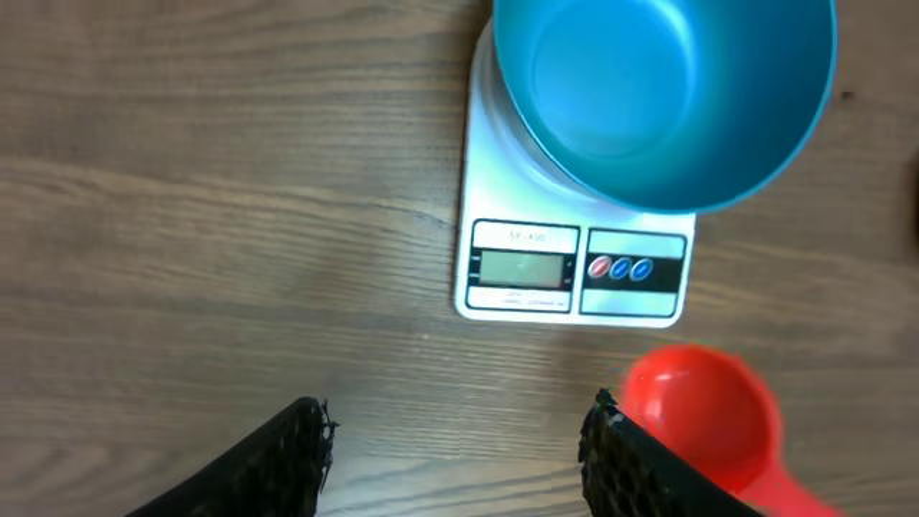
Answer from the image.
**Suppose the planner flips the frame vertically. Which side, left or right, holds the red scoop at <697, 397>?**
right

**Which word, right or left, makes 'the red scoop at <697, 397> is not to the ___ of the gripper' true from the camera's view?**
left

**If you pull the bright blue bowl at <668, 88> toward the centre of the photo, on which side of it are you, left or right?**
left

